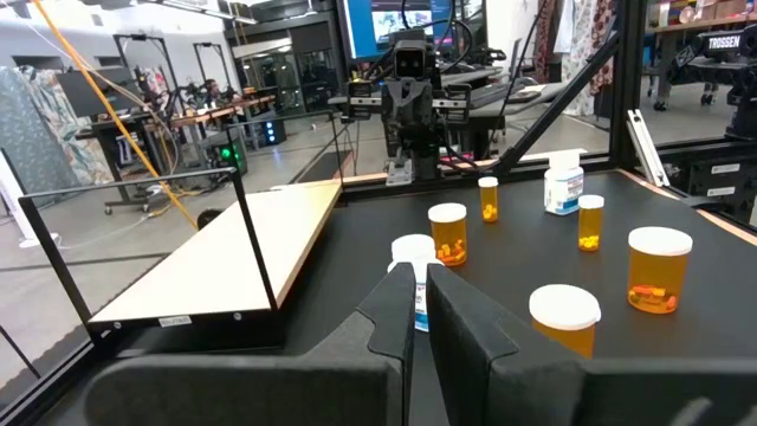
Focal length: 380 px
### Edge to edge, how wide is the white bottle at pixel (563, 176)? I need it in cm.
5.1 cm

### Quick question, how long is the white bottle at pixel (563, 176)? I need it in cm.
8.7 cm

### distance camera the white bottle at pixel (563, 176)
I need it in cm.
53.2 cm

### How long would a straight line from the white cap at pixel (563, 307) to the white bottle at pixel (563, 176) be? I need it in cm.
32.1 cm

